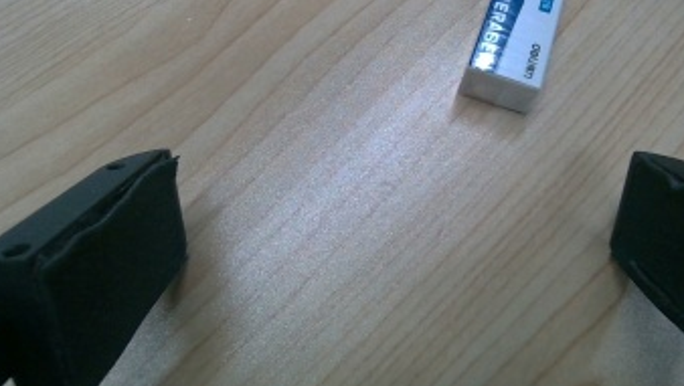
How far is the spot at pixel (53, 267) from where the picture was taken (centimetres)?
5.7 centimetres

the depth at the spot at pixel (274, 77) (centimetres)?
11.3 centimetres

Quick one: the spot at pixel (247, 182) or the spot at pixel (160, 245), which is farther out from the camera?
the spot at pixel (247, 182)

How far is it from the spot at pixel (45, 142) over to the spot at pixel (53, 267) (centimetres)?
6.7 centimetres

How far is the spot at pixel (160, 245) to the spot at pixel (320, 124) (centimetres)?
4.7 centimetres

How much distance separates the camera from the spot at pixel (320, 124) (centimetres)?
10.8 centimetres

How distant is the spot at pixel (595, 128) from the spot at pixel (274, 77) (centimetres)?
8.2 centimetres

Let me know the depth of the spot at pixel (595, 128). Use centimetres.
10.4 centimetres

